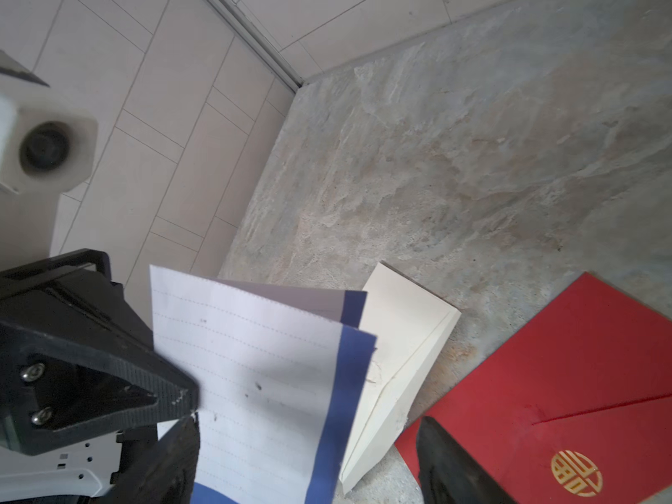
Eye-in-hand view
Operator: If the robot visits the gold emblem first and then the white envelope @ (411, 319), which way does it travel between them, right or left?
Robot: left
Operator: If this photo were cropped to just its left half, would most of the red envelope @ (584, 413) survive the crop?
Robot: no
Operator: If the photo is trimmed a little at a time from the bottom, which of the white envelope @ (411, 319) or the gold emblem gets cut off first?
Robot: the gold emblem
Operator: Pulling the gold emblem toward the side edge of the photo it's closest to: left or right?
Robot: right
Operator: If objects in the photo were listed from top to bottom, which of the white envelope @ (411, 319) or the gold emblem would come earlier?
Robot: the white envelope
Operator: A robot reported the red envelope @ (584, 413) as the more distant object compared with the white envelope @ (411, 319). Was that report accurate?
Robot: no
